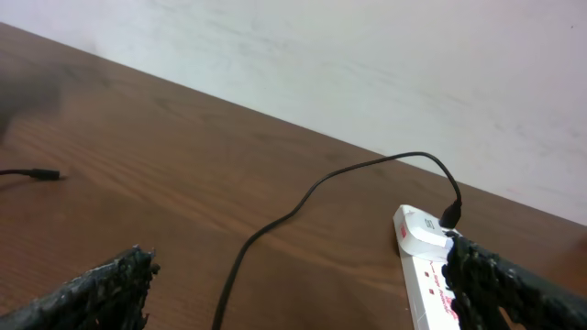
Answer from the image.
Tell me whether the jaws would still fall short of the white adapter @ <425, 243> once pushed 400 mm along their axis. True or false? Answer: False.
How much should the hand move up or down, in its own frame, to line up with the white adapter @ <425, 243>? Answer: 140 mm down.
